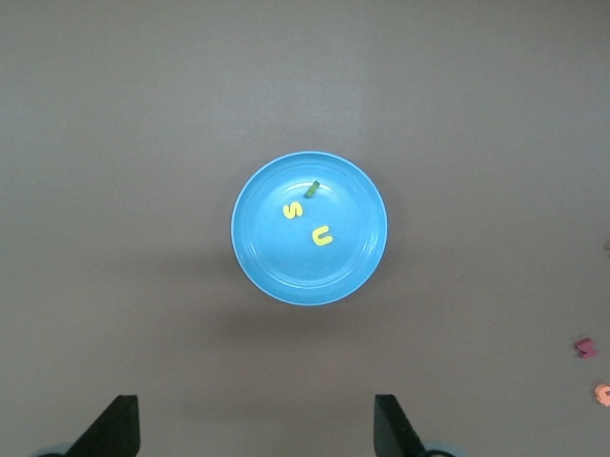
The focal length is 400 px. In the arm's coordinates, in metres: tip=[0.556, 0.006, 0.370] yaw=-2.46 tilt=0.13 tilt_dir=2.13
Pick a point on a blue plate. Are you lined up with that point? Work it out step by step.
Blue plate: pixel (290, 260)
Going straight down, the gripper lands at: (279, 238)
Gap right in the picture ≈ 0.013 m
Gap up in the picture ≈ -0.030 m
Picture right, in the arm's axes = (cos(yaw), sin(yaw)) = (cos(-2.46), sin(-2.46)) = (-0.777, -0.630)
Picture up, in the arm's axes = (-sin(yaw), cos(yaw)) = (0.630, -0.777)
Move = gap right × picture right + gap up × picture up = 0.013 × (-0.777, -0.630) + (-0.030) × (0.630, -0.777) = (-0.029, 0.015) m
Target = tip + move = (0.556, 0.006) + (-0.029, 0.015) = (0.527, 0.021) m
Distance to move = √((-0.029)² + 0.015²) = 0.033 m
Lined up (within 0.02 m)? 0.033 ≥ 0.02, so no
